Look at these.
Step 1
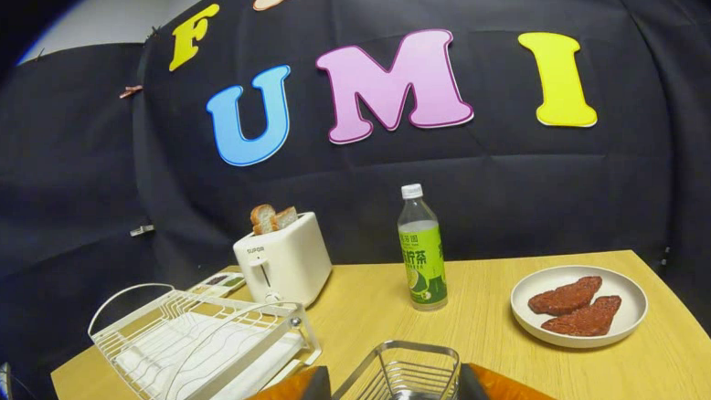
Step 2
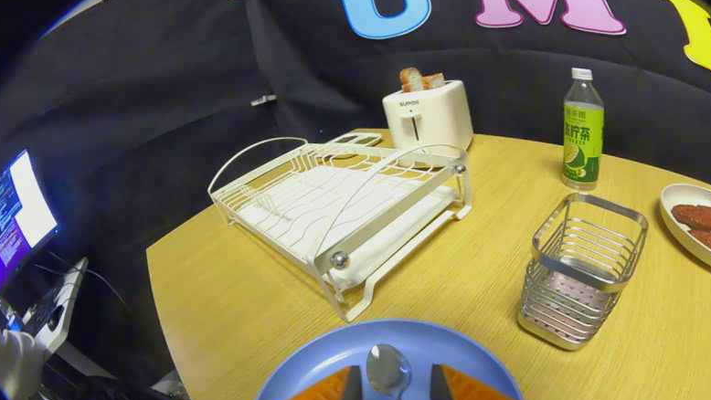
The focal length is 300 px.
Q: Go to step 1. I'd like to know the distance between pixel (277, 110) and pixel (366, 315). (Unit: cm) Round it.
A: 63 centimeters
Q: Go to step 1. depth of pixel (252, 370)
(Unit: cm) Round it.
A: 31 centimeters
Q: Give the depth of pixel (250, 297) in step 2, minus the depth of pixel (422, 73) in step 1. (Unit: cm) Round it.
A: -28 centimeters
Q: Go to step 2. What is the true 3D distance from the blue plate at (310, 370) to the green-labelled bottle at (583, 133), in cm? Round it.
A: 45 centimeters
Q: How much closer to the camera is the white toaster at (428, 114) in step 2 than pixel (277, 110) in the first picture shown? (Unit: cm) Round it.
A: 31 centimeters
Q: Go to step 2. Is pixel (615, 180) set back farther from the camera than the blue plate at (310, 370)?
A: yep
